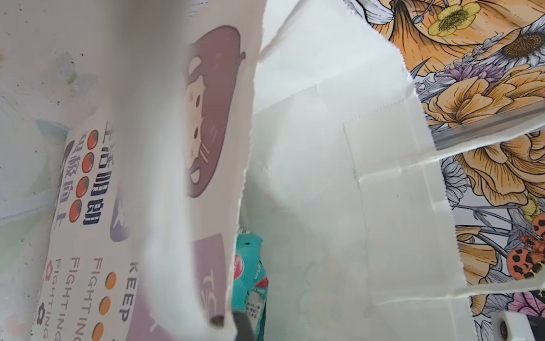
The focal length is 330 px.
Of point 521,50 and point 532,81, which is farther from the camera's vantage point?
point 532,81

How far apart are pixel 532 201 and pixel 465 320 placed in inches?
25.99

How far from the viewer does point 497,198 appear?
0.760 m

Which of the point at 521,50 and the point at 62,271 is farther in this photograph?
the point at 521,50

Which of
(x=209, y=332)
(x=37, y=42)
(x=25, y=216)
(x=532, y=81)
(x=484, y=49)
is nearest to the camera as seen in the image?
(x=209, y=332)

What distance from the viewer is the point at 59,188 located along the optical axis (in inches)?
10.68

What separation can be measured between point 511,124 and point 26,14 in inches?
33.79

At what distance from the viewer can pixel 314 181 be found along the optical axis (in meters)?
0.255

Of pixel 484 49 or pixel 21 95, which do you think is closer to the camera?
pixel 21 95

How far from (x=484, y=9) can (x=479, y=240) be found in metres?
0.453

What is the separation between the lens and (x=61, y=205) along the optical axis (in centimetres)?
25.2

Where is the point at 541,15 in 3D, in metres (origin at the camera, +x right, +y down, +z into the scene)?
(0.375, -0.207, 0.513)

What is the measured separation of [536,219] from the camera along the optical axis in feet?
2.325

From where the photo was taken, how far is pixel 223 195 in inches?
3.96

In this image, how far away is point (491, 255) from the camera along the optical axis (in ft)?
2.439

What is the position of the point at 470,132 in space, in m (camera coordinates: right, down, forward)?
(0.425, -0.081, 0.791)

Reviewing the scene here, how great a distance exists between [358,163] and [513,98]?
2.045ft

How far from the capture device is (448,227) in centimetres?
20.6

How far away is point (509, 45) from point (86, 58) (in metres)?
0.618

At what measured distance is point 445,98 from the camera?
69.4 centimetres

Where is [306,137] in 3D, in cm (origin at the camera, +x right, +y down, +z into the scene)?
(2.3, -2.4, 25.2)

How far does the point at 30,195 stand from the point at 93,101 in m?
0.110

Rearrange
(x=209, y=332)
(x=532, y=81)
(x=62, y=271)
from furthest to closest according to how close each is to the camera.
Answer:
(x=532, y=81), (x=62, y=271), (x=209, y=332)
